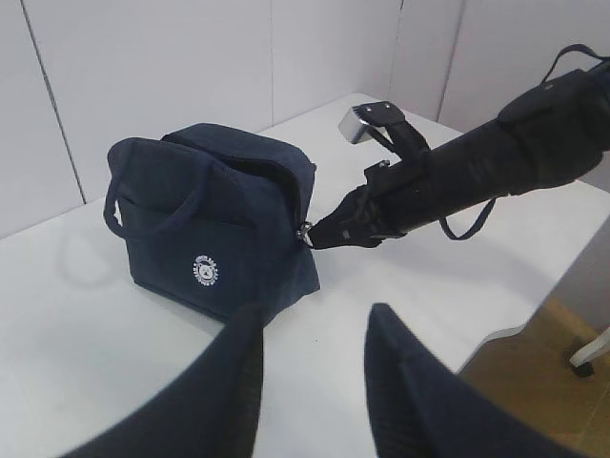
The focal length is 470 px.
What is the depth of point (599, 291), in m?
1.40
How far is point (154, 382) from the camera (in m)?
0.50
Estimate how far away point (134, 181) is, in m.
0.47
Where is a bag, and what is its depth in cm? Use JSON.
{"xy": [213, 197], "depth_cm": 43.8}
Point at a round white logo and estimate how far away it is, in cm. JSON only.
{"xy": [204, 266], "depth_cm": 47.4}
